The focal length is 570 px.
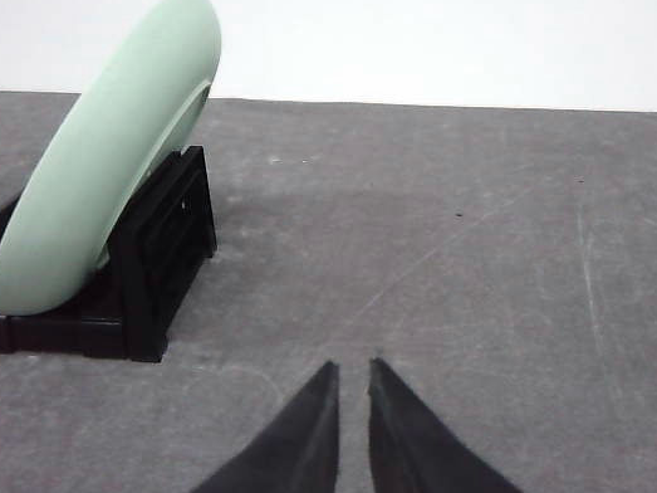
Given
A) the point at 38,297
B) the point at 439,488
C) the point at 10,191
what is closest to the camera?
the point at 439,488

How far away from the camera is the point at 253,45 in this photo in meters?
0.679

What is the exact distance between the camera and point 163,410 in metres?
0.281

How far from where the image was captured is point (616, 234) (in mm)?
422

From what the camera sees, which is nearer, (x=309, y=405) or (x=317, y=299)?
(x=309, y=405)

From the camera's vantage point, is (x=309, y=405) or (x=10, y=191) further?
(x=10, y=191)

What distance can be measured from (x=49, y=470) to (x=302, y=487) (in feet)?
0.722

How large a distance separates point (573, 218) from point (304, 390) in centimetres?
39.3

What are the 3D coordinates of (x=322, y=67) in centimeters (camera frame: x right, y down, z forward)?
(-0.7, -21.5, 68.3)

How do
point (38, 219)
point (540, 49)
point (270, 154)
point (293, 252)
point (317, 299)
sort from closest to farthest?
point (38, 219), point (317, 299), point (293, 252), point (270, 154), point (540, 49)

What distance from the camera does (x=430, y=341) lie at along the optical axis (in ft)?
1.055

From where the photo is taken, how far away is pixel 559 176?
1.675 ft

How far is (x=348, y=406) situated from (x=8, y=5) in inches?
26.22

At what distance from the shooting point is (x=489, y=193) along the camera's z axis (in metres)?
0.483

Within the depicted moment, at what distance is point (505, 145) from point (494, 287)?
0.855ft

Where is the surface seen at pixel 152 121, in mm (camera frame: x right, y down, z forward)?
(-74, -53, 244)

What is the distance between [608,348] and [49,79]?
0.701 meters

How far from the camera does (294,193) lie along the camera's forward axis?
19.10 inches

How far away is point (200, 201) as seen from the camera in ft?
1.224

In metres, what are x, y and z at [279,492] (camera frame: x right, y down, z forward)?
(-0.006, 0.032, 0.076)

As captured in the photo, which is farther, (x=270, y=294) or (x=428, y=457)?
(x=270, y=294)

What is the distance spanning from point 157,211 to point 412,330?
15.6cm

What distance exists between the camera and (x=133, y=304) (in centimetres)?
29.4
